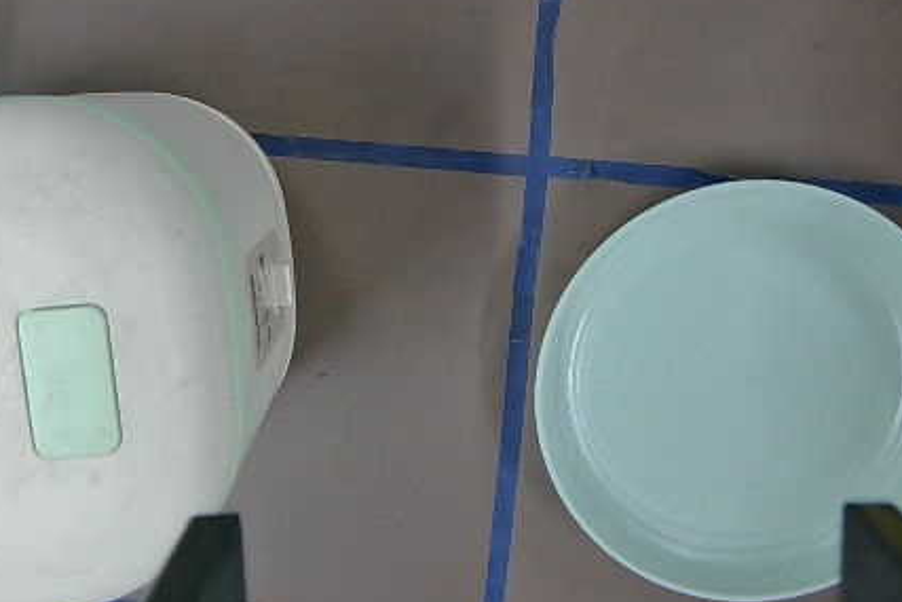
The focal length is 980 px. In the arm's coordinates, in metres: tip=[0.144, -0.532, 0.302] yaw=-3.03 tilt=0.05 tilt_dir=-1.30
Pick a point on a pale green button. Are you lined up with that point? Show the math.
Pale green button: at (62, 341)
Spot straight below the gripper: (496, 257)
Gap right in the picture ≈ -0.129 m
Gap up in the picture ≈ 0.005 m (measured parallel to the ground, though from here the point appears below the landing spot)
Picture right, in the arm's axes = (cos(yaw), sin(yaw)) = (cos(-3.03), sin(-3.03)) = (-0.994, -0.111)
Picture up, in the arm's axes = (-sin(yaw), cos(yaw)) = (0.111, -0.994)
Move = gap right × picture right + gap up × picture up = -0.129 × (-0.994, -0.111) + 0.005 × (0.111, -0.994) = (0.129, 0.009) m
New position = tip + move = (0.144, -0.532) + (0.129, 0.009) = (0.273, -0.523) m
Distance to move = √(0.129² + 0.009²) = 0.129 m
Lined up (within 0.02 m)? 0.129 ≥ 0.02, so no
